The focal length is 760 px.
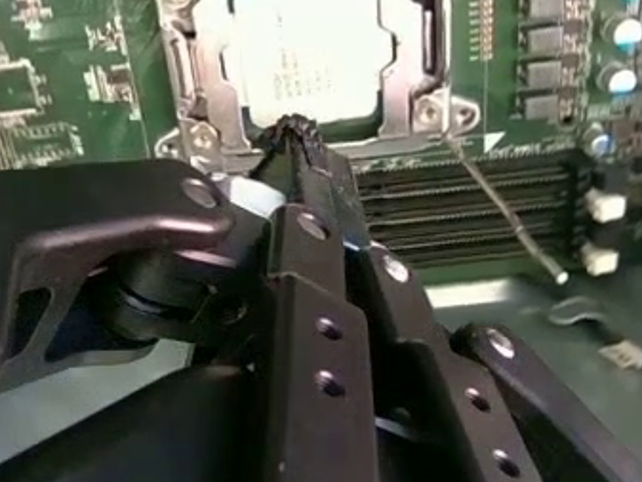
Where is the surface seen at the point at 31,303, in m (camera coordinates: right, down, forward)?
(-0.037, 0.008, 0.095)

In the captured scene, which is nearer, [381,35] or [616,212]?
[381,35]

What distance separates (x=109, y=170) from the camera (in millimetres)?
107

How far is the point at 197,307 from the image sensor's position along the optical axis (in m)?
0.114

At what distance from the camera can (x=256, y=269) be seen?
115mm

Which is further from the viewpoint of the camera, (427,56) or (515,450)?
(427,56)

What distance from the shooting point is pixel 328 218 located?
0.131 metres

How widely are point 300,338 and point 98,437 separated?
2.7cm

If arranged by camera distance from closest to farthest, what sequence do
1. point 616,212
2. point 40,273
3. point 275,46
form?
point 40,273
point 275,46
point 616,212

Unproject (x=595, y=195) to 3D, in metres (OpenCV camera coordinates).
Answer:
(0.086, -0.015, 0.246)

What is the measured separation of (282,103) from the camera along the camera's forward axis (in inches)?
8.96

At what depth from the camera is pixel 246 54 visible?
0.219 metres

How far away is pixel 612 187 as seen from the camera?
239 mm

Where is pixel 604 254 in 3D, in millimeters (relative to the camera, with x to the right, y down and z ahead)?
(91, 4, 253)

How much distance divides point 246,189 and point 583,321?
0.529 feet

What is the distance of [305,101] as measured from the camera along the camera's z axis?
22.8 cm

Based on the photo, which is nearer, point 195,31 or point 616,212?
point 195,31

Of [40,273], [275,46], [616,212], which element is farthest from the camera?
[616,212]

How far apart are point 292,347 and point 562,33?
0.568 feet

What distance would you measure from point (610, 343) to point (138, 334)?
180 mm

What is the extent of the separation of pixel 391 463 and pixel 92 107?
0.177 meters

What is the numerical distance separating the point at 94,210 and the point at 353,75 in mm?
141

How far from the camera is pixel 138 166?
0.365 ft
